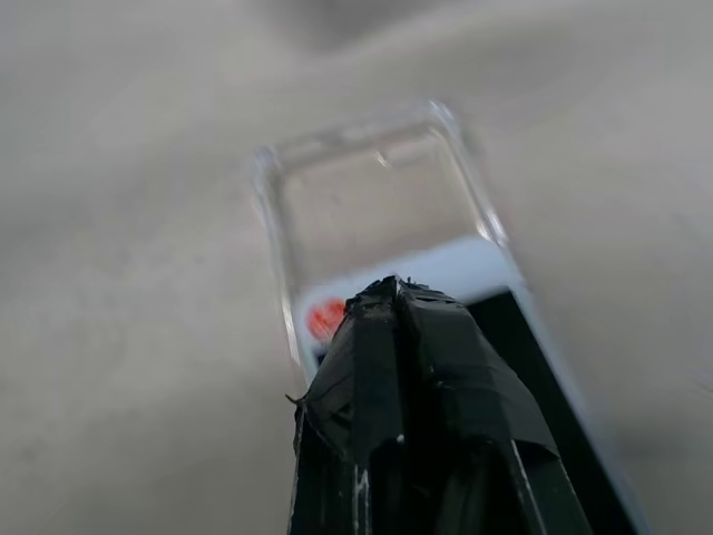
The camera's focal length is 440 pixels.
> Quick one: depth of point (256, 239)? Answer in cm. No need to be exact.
The z-distance from the camera to point (256, 239) is 12 centimeters.
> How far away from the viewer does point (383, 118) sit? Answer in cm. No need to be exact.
The camera sees point (383, 118) at a depth of 13 centimeters.
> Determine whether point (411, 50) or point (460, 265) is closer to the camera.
The nearer to the camera, of point (411, 50) and point (460, 265), is point (460, 265).
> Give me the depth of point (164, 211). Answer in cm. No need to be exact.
The camera is separated from point (164, 211) by 12 centimeters.
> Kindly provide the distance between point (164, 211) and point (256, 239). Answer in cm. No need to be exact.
As the crow flies, point (164, 211) to point (256, 239) is 3 centimeters.
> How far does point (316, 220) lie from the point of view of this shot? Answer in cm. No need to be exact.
Point (316, 220) lies at roughly 12 centimeters from the camera.
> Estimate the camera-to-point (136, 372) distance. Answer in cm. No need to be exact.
The depth of point (136, 372) is 11 centimeters.
